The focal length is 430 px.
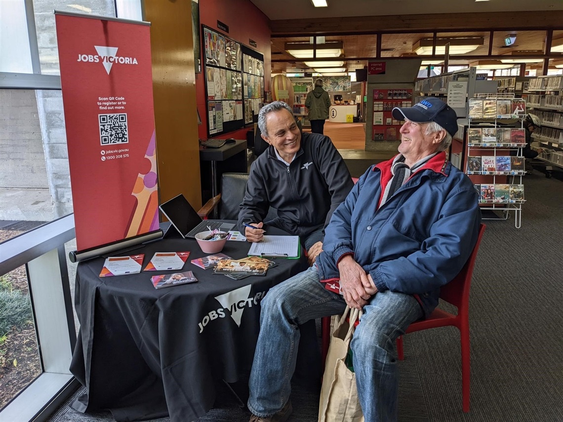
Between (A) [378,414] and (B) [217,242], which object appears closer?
(A) [378,414]

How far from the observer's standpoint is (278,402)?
173 cm

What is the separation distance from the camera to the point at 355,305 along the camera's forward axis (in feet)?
5.56

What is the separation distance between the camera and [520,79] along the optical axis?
381 inches

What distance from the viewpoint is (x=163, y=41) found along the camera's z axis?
272cm

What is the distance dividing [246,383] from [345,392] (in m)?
0.75

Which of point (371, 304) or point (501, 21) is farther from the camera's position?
point (501, 21)

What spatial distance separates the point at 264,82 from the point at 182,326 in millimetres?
7907

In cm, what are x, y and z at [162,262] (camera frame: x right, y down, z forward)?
(-49, 21, 178)

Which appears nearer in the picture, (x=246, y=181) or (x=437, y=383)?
(x=437, y=383)

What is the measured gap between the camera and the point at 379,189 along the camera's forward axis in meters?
1.88

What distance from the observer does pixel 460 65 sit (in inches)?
479

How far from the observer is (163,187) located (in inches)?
111

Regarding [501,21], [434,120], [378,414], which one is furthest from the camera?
[501,21]

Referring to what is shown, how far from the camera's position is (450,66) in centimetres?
1362

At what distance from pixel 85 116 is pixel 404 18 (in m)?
8.92

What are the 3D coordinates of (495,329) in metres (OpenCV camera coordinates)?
(1.31, 0.73, 2.63)

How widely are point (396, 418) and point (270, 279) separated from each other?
71 cm

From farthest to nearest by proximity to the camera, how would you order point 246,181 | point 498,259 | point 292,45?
point 292,45
point 498,259
point 246,181

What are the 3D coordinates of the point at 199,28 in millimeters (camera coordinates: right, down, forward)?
(-945, -2107, 4949)

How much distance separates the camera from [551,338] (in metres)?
2.51

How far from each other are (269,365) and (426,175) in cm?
99

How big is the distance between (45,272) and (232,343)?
1031 mm
